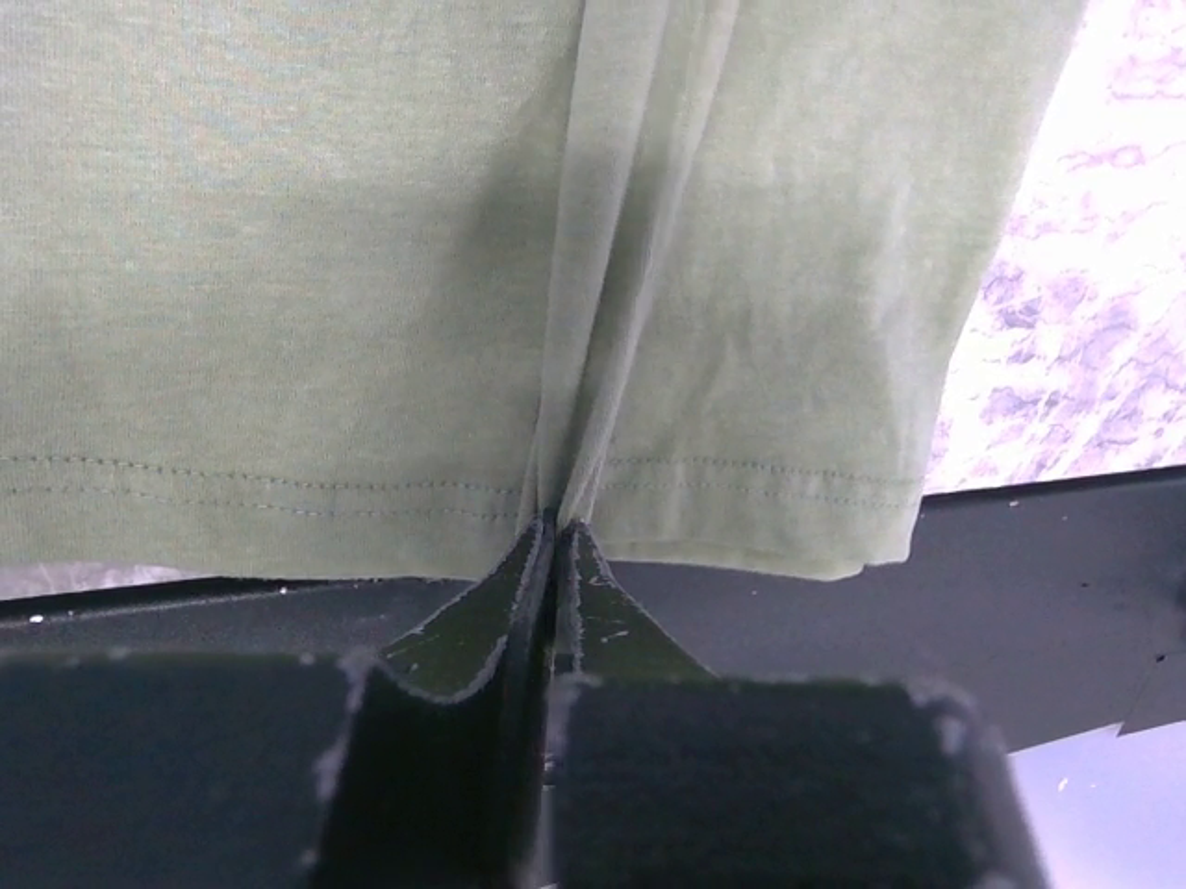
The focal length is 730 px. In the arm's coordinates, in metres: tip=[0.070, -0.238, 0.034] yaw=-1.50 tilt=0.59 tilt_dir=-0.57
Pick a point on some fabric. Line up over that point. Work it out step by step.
Fabric: pixel (377, 278)
Spot straight below the gripper: (539, 503)
Offset right in the image ~ -0.029 m
Offset up in the image ~ 0.050 m
Image right, in the arm's axes = (cos(yaw), sin(yaw)) = (cos(-1.50), sin(-1.50)) = (0.071, -0.997)
Image up, in the arm's axes = (-sin(yaw), cos(yaw)) = (0.997, 0.071)
Move = offset right * image right + offset up * image up = -0.029 * (0.071, -0.997) + 0.050 * (0.997, 0.071) = (0.048, 0.032) m
New position = tip + move = (0.070, -0.238) + (0.048, 0.032) = (0.118, -0.206) m
Distance to move = sqrt(0.048**2 + 0.032**2) = 0.058 m
Already lined up (within 0.02 m)? 0.058 >= 0.02, so no
